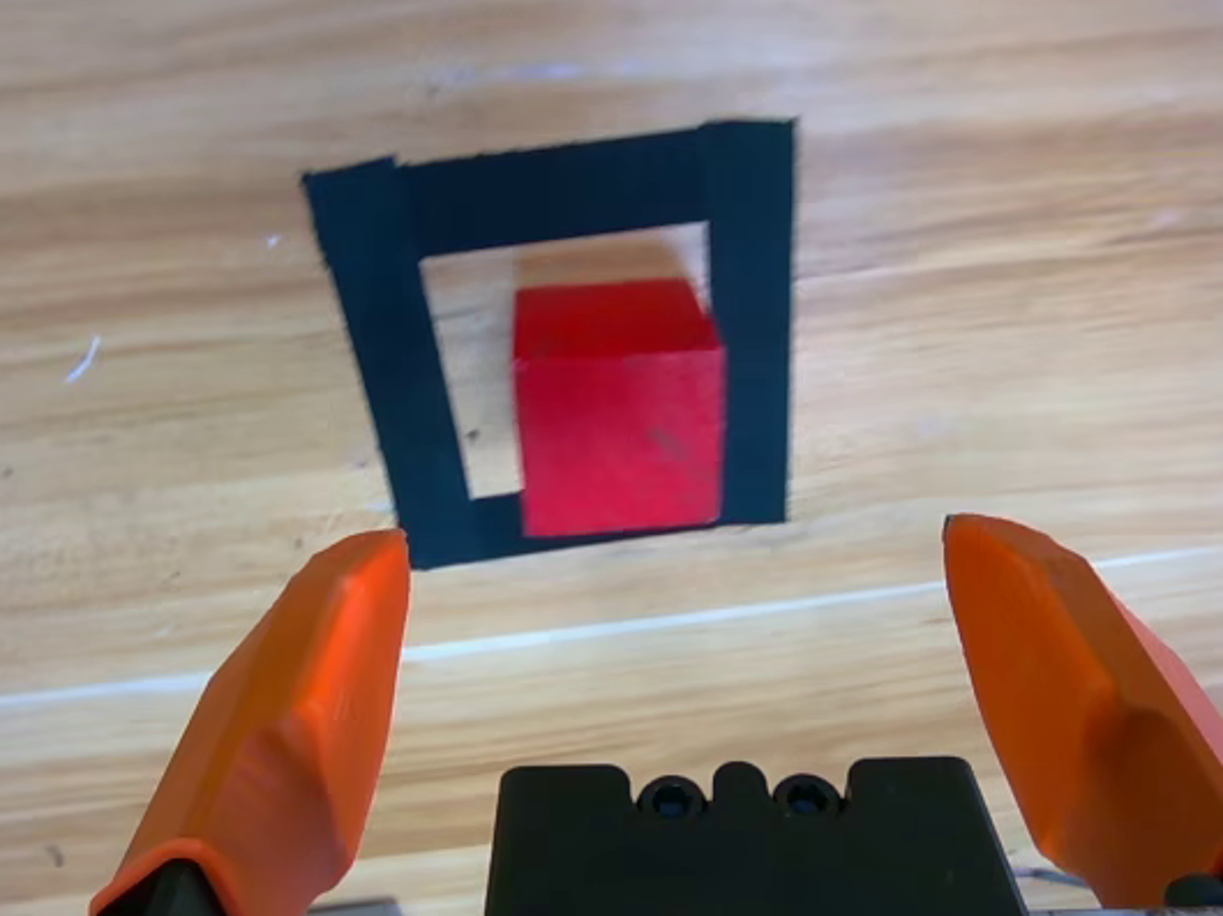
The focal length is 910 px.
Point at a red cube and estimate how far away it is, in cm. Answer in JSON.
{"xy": [612, 402], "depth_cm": 17.3}
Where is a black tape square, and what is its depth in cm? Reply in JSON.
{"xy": [377, 289], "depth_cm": 19.9}
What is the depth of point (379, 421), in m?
0.217
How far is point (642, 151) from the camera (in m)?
0.188
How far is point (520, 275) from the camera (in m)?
0.200
